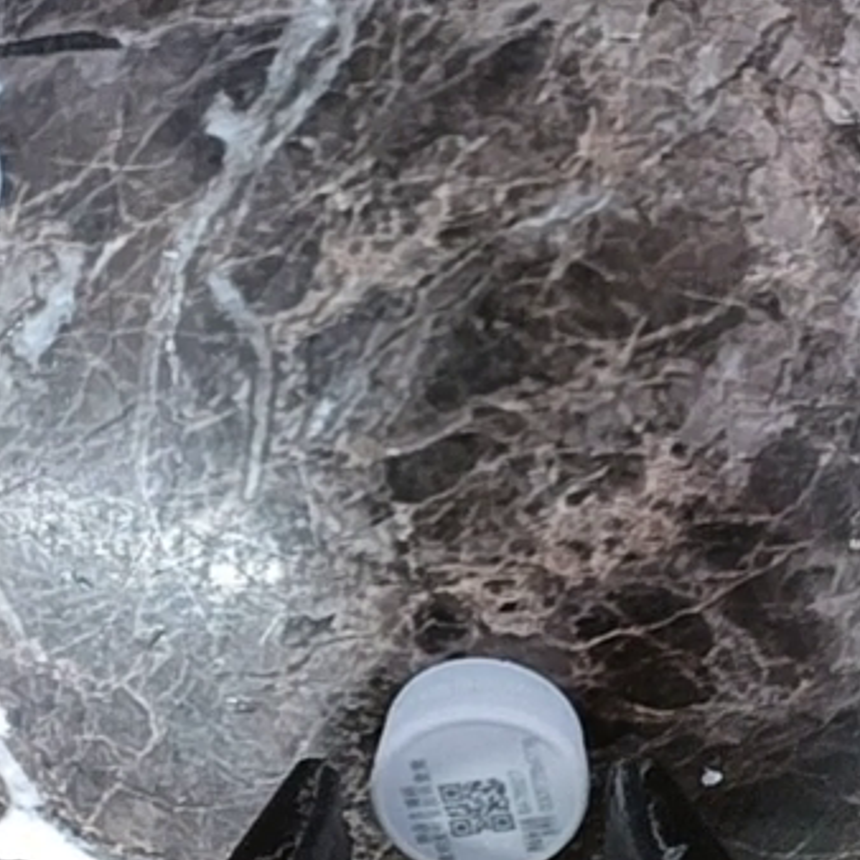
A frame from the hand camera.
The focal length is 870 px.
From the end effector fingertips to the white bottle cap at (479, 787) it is 0.2 inches.
